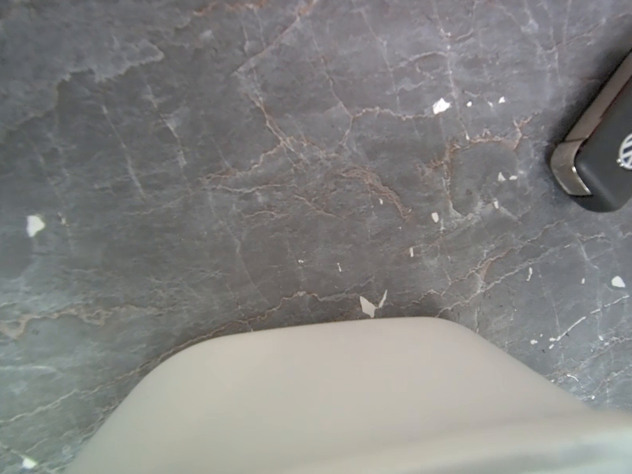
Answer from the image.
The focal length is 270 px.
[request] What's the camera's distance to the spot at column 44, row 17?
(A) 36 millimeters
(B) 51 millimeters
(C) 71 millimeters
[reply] (C) 71 millimeters
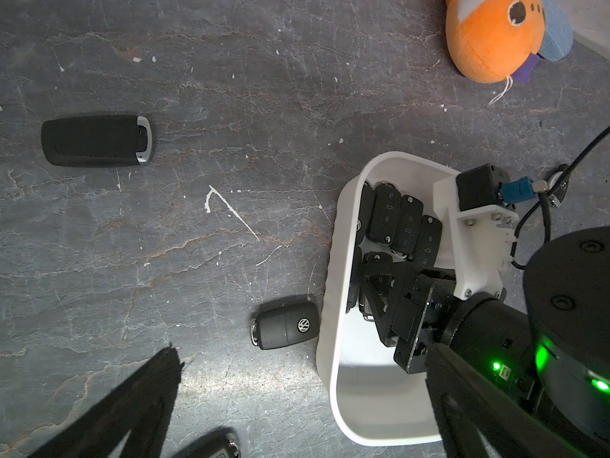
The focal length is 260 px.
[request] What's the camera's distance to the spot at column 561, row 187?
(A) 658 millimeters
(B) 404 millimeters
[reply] (B) 404 millimeters
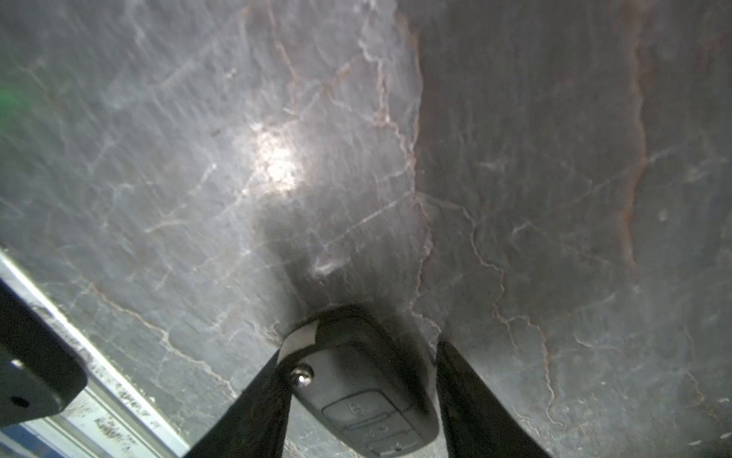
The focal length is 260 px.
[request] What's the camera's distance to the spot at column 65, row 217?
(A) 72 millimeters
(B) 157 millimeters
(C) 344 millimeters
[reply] (A) 72 millimeters
